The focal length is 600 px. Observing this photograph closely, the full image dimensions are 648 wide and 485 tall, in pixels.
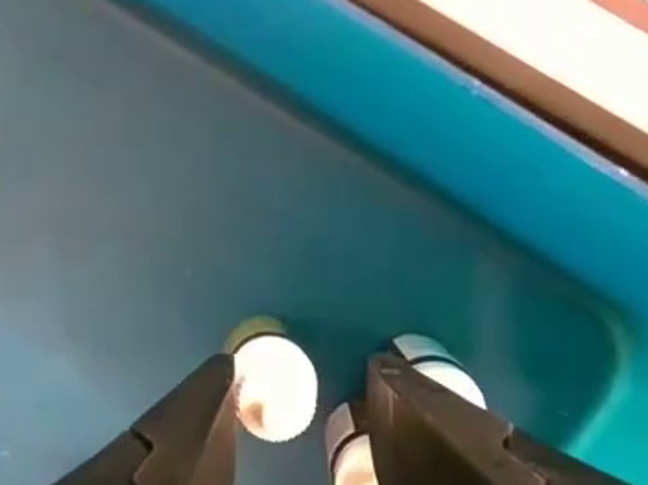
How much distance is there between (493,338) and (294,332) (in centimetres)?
4.7

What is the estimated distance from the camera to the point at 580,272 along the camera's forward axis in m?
0.14

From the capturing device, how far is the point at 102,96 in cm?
14.1

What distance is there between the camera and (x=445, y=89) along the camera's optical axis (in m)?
0.09

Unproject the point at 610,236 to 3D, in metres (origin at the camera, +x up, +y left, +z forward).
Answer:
(0.001, -0.047, 0.107)

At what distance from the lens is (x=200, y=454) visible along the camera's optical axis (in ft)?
0.22

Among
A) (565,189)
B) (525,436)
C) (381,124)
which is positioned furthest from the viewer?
(381,124)

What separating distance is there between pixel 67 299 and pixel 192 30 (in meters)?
0.07

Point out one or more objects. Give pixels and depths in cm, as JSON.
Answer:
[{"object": "small white-capped dropper bottle", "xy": [272, 384], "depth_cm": 10.9}]

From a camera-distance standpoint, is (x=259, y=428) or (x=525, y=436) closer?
(x=525, y=436)

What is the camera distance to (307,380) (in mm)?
112

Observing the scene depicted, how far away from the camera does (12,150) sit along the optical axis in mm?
141

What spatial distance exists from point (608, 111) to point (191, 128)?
0.292 ft

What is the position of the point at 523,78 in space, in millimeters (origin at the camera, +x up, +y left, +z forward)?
(33, -40, 130)

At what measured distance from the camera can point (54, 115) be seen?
0.14m

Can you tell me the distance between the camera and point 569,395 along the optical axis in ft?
0.48

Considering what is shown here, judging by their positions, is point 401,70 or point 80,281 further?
point 80,281

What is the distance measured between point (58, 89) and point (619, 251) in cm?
12.6
